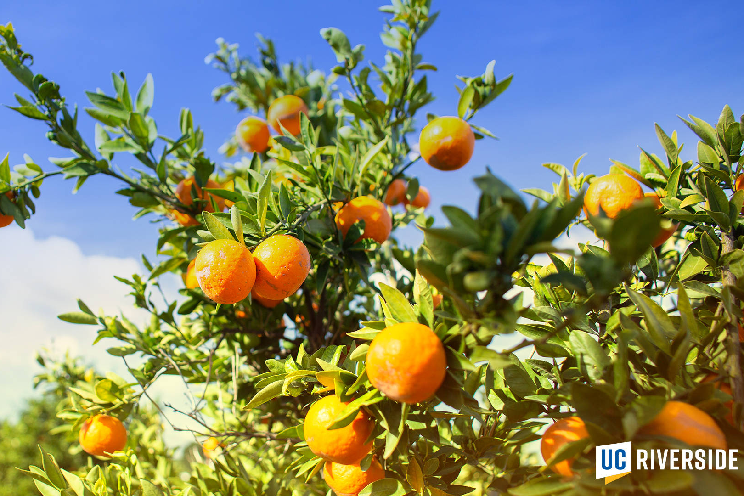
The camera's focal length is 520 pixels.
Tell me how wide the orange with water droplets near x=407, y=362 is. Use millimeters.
67 millimeters.

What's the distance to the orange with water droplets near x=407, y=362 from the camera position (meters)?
0.415 meters.

